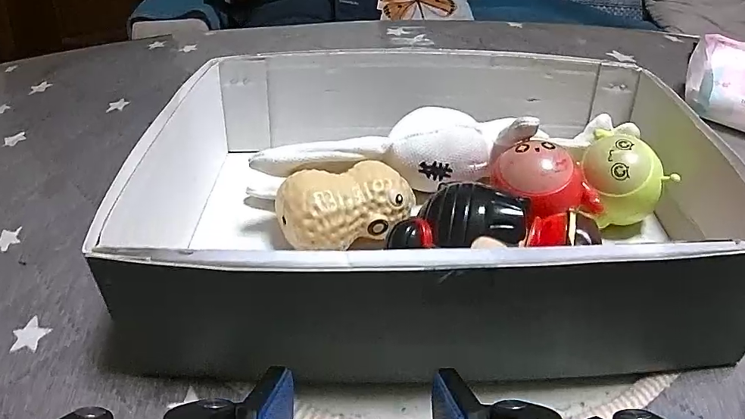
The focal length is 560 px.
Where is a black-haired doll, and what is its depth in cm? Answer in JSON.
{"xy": [466, 213], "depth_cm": 22.4}
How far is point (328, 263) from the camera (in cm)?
17.9
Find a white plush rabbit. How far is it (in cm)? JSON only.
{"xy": [435, 145], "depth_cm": 29.1}
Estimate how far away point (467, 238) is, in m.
0.22
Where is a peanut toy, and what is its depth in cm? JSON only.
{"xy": [340, 205], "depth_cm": 25.7}
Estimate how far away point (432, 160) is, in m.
0.29
